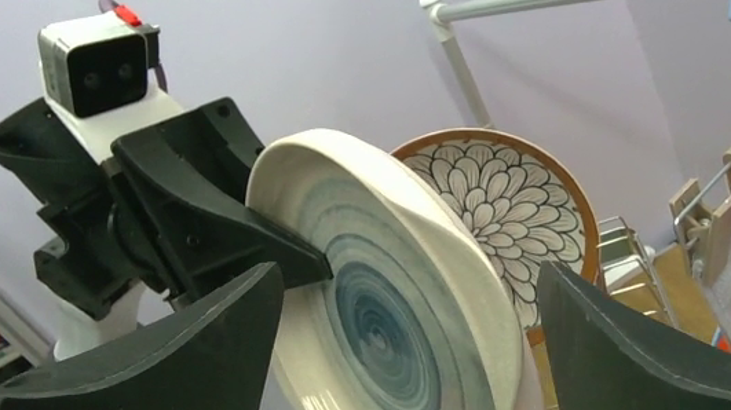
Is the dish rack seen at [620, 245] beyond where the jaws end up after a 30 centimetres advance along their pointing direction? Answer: no
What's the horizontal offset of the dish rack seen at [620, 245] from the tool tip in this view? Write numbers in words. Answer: right: sixteen centimetres
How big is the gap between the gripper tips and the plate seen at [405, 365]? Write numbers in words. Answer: nine centimetres
